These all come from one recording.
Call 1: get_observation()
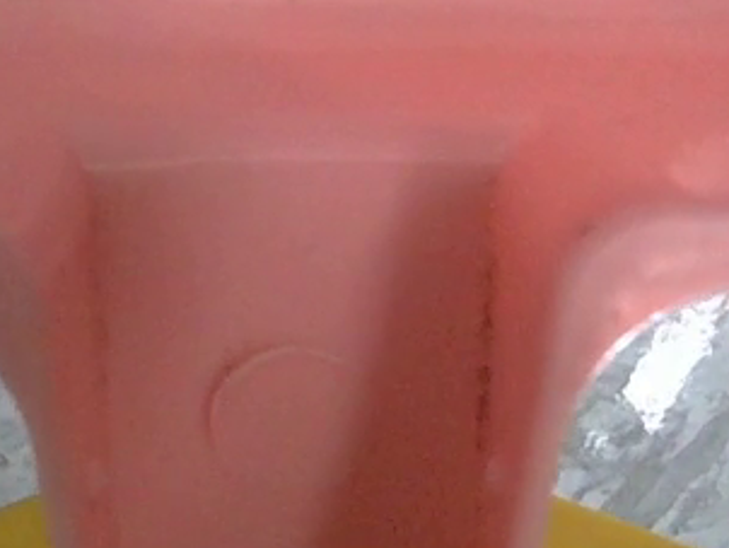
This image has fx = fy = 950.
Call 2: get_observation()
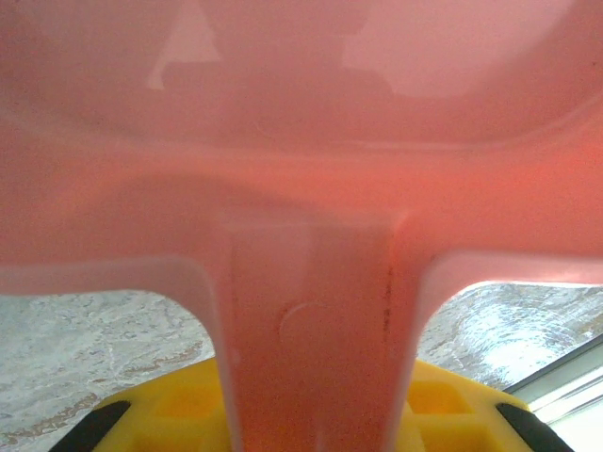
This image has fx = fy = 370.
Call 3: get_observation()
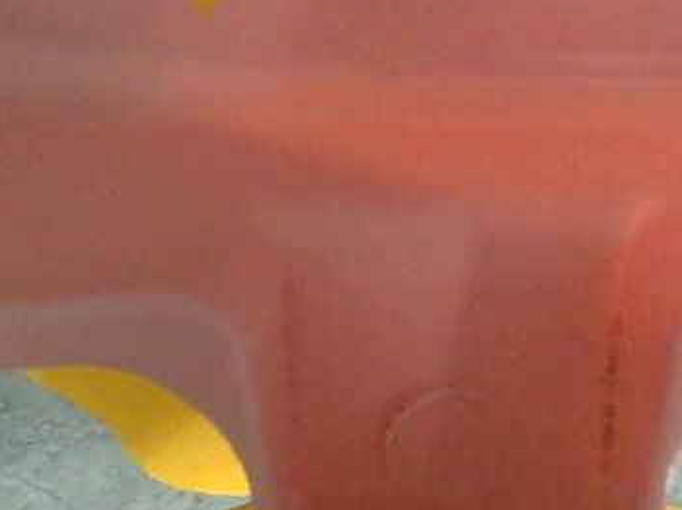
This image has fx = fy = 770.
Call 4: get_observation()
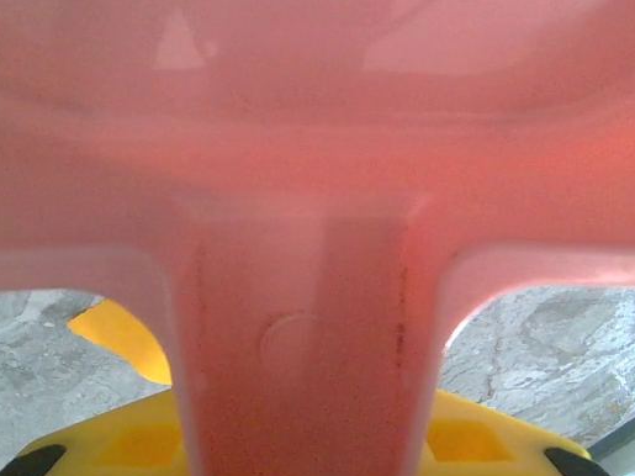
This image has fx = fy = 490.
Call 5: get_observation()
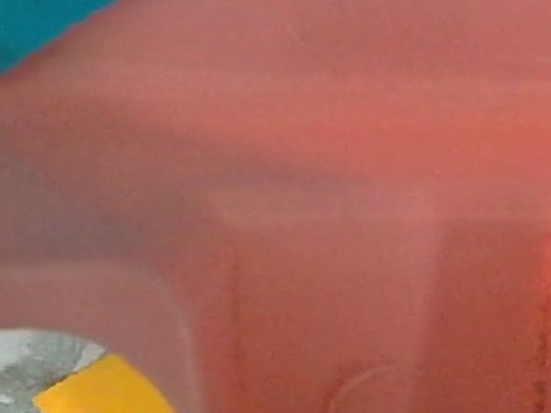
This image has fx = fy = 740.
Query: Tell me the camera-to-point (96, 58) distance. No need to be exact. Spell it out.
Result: three inches
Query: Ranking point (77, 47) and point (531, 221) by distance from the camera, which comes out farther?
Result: point (77, 47)
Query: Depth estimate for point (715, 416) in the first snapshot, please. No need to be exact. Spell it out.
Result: nine inches
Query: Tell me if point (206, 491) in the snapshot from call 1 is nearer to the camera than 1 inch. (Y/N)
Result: N
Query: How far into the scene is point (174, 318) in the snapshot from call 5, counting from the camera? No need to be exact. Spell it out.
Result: two inches
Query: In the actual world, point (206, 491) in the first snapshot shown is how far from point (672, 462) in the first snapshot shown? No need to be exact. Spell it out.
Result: eight inches
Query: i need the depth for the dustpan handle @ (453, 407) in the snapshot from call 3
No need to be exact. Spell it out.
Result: two inches
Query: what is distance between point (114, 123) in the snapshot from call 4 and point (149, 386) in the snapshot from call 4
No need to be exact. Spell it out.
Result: five inches
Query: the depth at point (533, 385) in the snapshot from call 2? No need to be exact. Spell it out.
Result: eight inches
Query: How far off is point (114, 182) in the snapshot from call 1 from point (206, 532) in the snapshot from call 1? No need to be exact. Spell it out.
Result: one inch
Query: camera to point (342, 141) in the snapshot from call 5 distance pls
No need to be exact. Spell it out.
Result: two inches
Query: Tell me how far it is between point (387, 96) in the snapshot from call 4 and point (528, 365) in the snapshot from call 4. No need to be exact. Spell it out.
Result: five inches
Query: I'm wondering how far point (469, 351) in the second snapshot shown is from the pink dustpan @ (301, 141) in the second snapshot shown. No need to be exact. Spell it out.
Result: five inches
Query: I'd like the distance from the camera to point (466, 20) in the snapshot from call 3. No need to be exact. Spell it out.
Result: three inches
